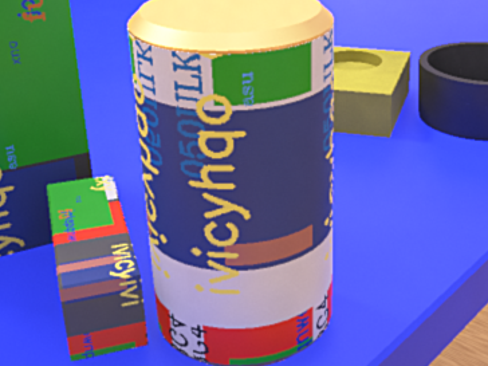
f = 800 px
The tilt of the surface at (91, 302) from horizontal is 90 degrees.
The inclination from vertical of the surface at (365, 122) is 0 degrees.
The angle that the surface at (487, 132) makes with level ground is 86 degrees.
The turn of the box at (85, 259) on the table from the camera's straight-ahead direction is 14 degrees.
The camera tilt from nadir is 63 degrees.
